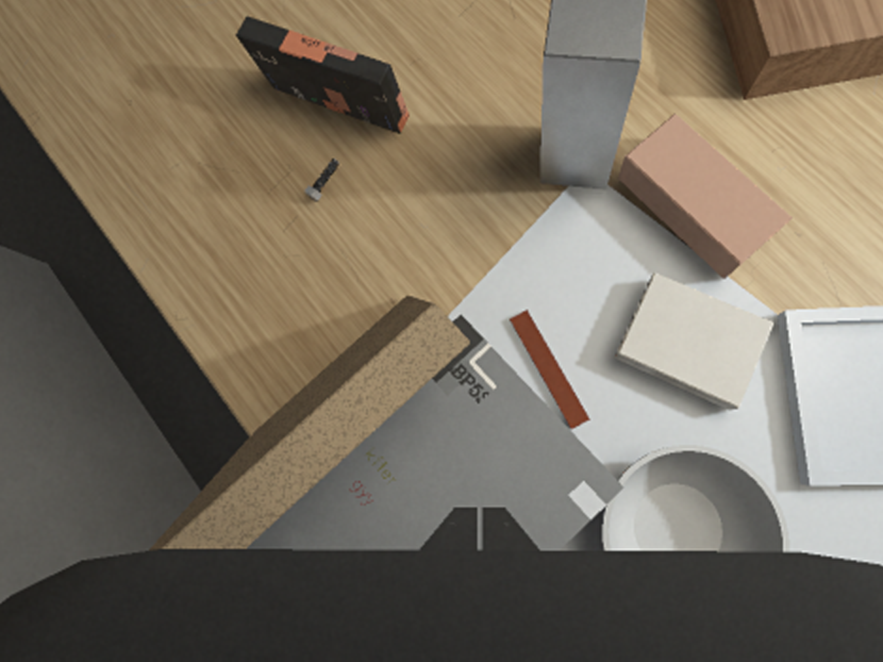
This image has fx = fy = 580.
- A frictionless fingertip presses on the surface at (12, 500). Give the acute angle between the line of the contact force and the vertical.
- 90°
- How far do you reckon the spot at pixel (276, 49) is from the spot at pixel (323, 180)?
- 0.07 metres
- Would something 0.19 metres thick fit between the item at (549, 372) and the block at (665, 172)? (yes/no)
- no
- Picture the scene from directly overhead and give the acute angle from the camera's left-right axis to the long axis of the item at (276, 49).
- 24°
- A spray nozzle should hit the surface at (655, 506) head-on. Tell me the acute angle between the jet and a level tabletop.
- 90°
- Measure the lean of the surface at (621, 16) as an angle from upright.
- 90°
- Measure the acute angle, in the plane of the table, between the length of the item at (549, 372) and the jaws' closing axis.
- 62°
